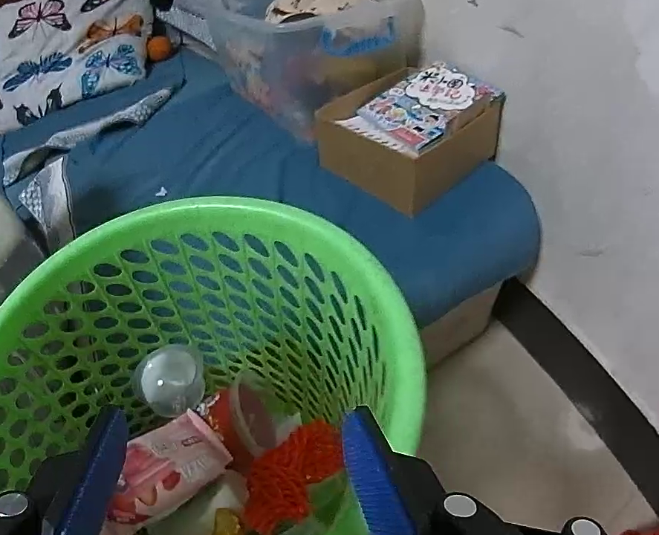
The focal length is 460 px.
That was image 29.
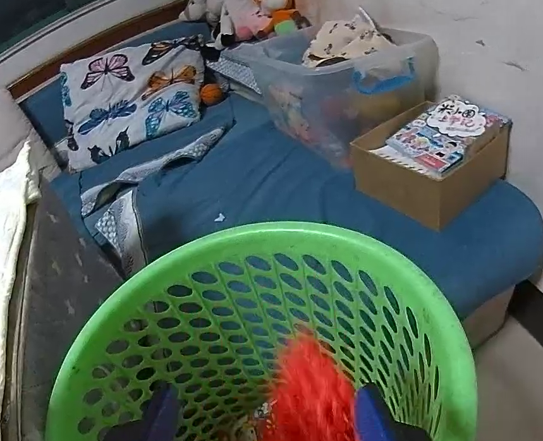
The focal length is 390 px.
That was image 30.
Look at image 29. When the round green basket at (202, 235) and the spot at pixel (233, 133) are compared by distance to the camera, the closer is the round green basket at (202, 235).
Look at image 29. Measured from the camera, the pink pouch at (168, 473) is twenty-nine centimetres away.
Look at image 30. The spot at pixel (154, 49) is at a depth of one hundred forty-four centimetres.
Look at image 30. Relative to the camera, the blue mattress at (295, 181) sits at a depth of eighty-five centimetres.
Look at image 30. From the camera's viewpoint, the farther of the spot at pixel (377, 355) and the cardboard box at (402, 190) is the cardboard box at (402, 190).
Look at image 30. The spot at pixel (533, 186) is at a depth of sixty-five centimetres.
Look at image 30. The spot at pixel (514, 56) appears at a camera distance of fifty-seven centimetres.
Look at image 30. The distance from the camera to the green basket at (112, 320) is twenty-eight centimetres.
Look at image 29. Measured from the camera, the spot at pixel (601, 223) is sixty-five centimetres away.
